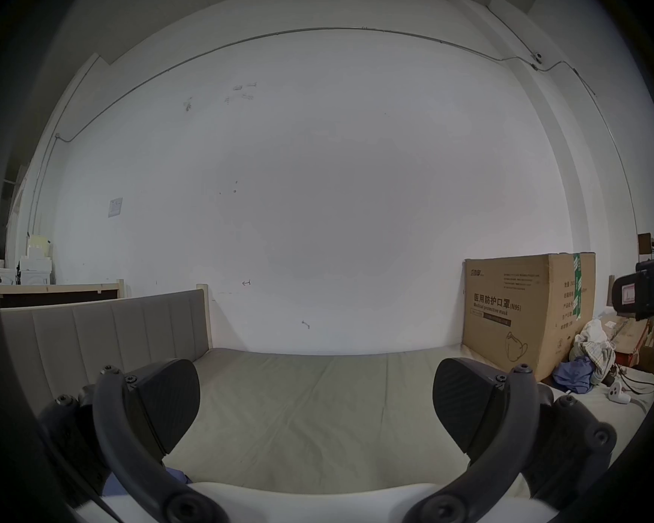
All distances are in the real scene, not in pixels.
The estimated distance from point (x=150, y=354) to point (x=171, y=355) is thirteen centimetres.
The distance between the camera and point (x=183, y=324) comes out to eighty-six centimetres.
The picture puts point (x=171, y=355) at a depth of seventy-three centimetres.
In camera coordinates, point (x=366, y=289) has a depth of one hundred twelve centimetres.
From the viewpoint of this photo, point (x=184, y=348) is eighty-four centimetres away.
